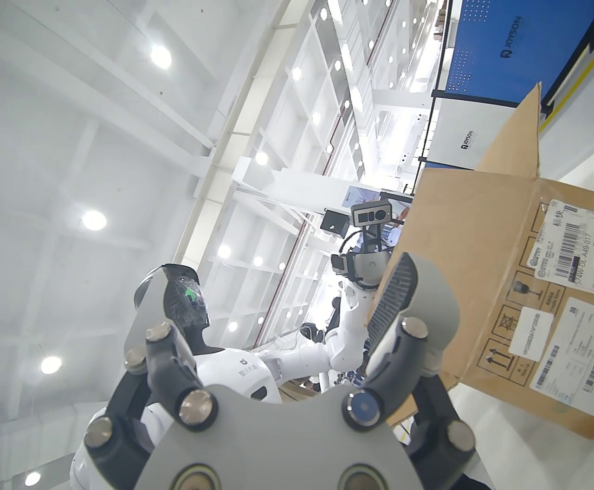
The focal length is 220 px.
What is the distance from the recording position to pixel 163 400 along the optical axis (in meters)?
0.064

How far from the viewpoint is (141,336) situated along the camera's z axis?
0.274 feet

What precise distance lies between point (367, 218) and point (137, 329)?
0.362 m

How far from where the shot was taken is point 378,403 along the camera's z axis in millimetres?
64

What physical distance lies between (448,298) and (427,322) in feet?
0.045

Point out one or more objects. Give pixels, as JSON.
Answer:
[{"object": "box", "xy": [510, 288]}]

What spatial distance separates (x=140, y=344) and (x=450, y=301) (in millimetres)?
114

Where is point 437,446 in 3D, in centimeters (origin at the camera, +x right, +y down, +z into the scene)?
(4.4, 5.8, 6.2)

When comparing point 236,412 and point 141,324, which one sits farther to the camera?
point 141,324

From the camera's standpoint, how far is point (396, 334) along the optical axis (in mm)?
77

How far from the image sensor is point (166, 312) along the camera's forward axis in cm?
8.9

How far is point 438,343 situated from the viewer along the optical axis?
7.3 cm

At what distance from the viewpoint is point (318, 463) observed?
5.2 centimetres

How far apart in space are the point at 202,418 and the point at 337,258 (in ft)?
1.099

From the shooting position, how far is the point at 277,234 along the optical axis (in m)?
6.245

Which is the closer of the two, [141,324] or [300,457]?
[300,457]

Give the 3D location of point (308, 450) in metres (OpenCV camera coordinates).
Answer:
(0.005, 0.051, 0.055)
